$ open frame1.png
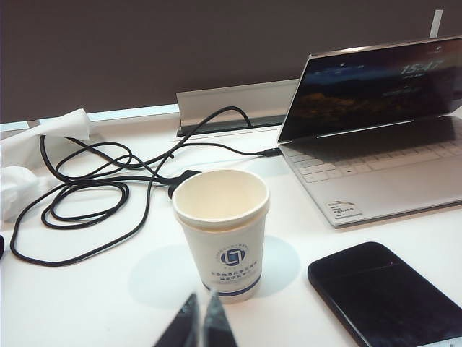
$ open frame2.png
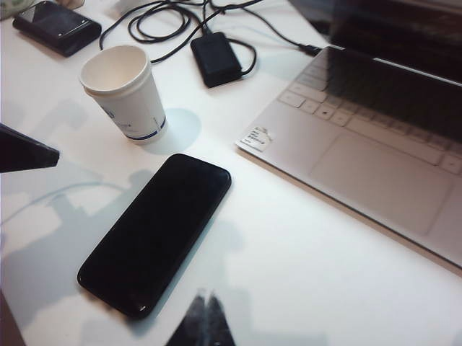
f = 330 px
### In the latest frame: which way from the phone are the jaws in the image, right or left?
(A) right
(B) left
(A)

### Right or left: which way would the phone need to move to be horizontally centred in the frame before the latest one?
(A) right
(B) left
(B)

